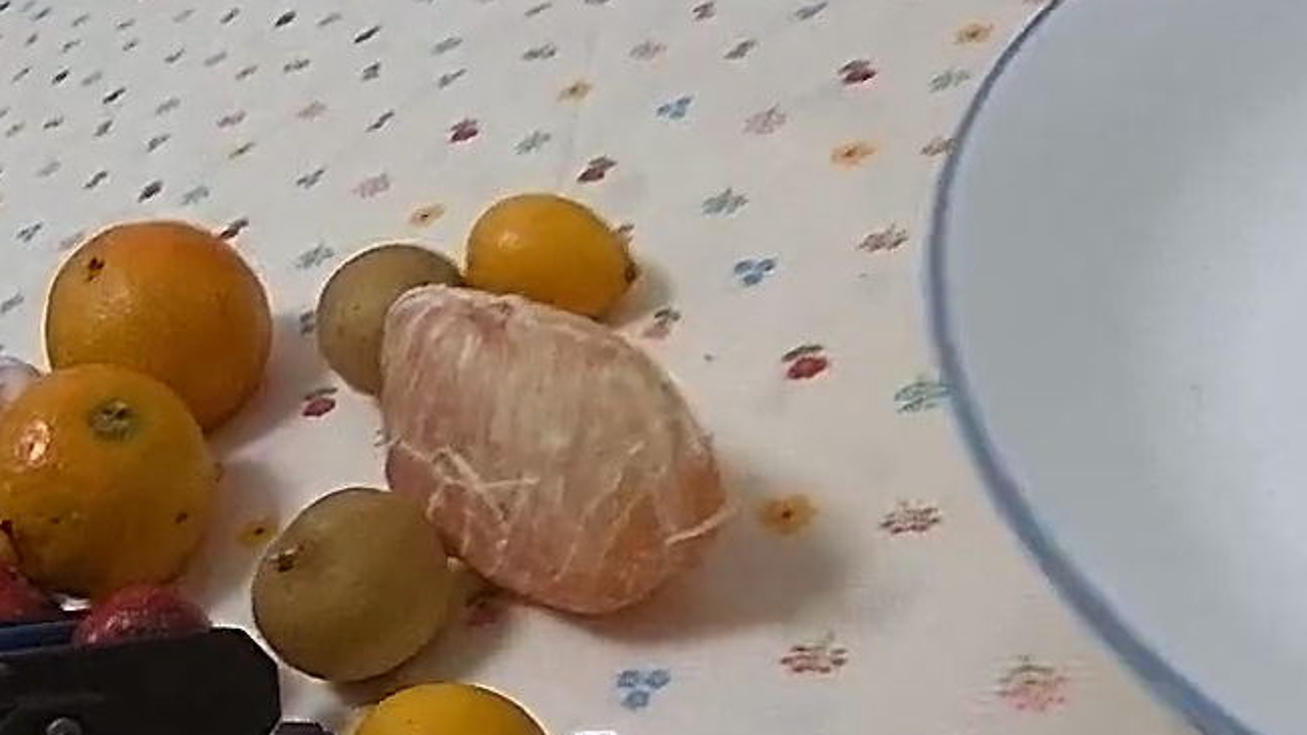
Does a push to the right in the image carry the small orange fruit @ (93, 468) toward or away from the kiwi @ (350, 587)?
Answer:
toward
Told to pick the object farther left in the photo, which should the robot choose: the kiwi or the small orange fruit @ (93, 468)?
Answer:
the small orange fruit
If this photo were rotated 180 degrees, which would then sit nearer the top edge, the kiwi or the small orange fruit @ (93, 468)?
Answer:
the kiwi
